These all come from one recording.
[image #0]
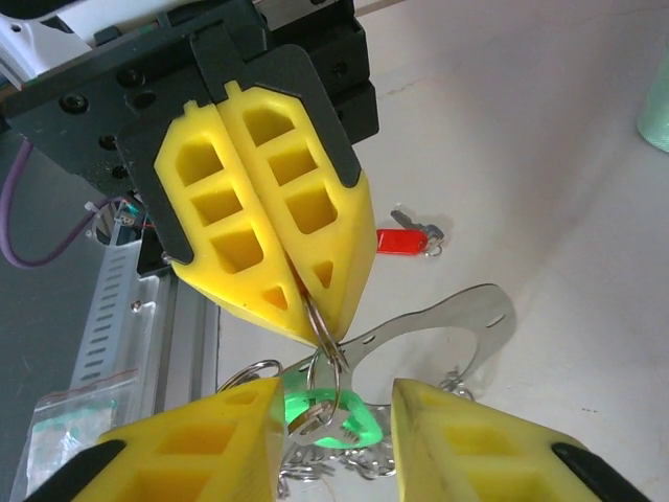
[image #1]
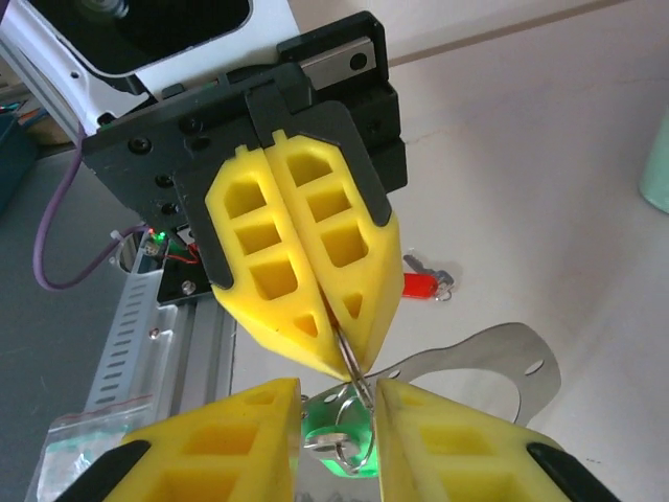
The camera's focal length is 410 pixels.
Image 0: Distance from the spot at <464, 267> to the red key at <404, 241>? About 5.0 centimetres
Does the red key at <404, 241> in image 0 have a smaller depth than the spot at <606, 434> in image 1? No
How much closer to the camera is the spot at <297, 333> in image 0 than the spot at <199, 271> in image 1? 30.6 centimetres
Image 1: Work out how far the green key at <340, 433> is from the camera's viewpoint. About 11.2 centimetres
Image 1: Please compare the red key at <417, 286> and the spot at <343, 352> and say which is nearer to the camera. The spot at <343, 352>
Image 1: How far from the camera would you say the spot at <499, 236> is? About 35.1 centimetres
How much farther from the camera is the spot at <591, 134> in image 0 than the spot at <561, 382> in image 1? 7.6 centimetres
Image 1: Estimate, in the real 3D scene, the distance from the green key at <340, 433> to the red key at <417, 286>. About 23.2 centimetres
